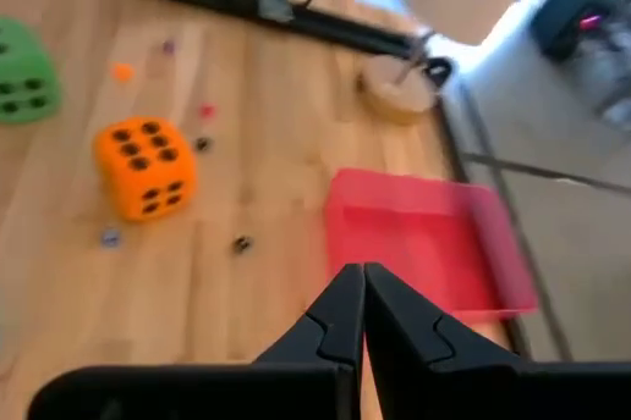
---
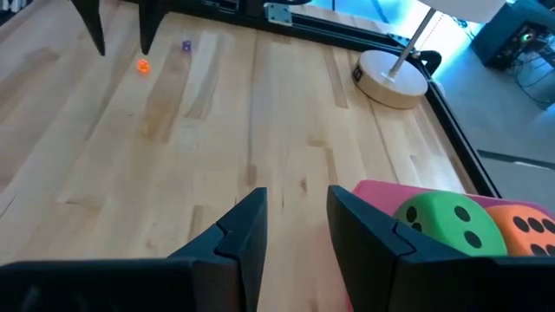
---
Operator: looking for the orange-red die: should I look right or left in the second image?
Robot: right
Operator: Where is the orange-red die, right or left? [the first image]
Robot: left
